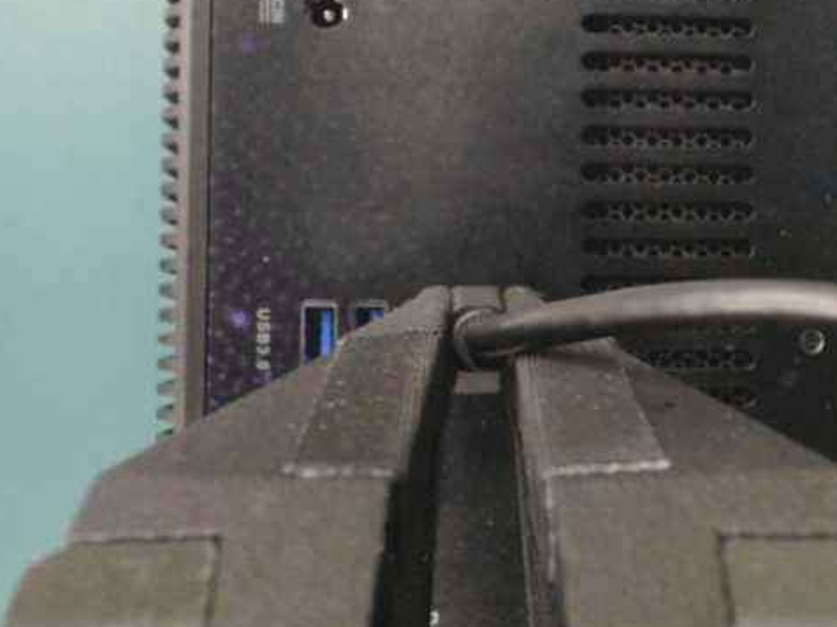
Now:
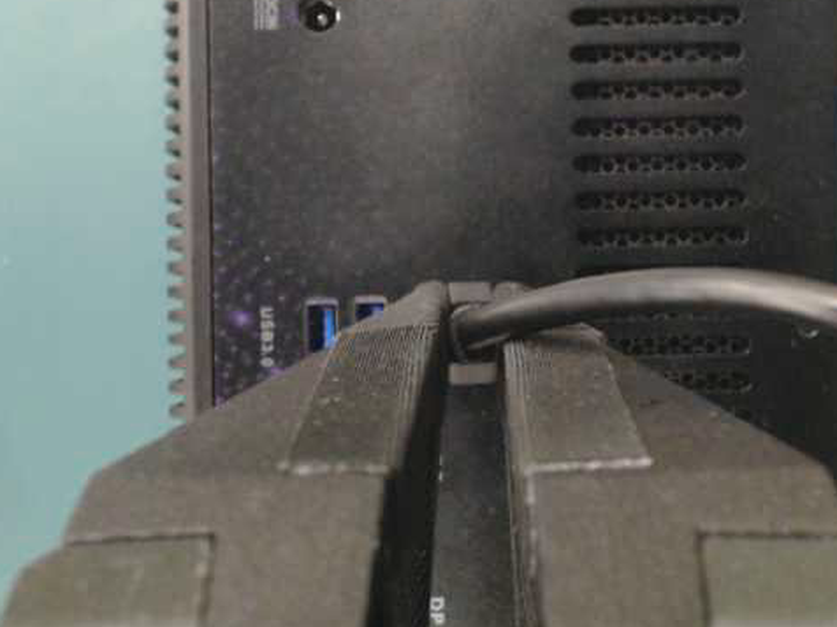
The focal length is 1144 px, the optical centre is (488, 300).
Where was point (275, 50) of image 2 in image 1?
[280, 44]
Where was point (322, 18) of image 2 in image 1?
[329, 14]
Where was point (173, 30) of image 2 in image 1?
[173, 20]
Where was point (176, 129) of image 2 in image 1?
[174, 122]
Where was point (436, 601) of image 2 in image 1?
[432, 614]
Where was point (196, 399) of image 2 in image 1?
[187, 401]
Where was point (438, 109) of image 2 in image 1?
[446, 111]
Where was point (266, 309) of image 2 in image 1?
[263, 311]
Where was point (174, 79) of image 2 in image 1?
[174, 71]
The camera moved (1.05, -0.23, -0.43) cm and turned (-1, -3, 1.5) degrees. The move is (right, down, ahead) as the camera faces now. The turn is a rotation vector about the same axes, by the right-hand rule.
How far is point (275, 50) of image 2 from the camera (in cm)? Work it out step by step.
In image 1: (280, 44)
Lens distortion: small
Without the rotation = (280, 44) rotated by (1, 3, -1.5) degrees = (334, 30)
Shift in x = 334 − 275 = 59 px
Pixels from centre = 334 − 488 = -154 px
Depth = (focal length × move right − pixels from centre × move ahead) ÷ shift = (1144 × 1.05 − (-154) × (-0.43)) ÷ 59 = (1201.2 − 66.22) ÷ 59 = 1134.98 ÷ 59 = 19.2 cm
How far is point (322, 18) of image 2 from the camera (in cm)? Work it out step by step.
In image 1: (329, 14)
Lens distortion: small
Without the rotation = (329, 14) rotated by (1, 3, -1.5) degrees = (381, -2)
Shift in x = 381 − 322 = 59 px
Pixels from centre = 381 − 488 = -107 px
Depth = (focal length × move right − pixels from centre × move ahead) ÷ shift = (1144 × 1.05 − (-107) × (-0.43)) ÷ 59 = (1201.2 − 46.01) ÷ 59 = 1155.19 ÷ 59 = 19.6 cm
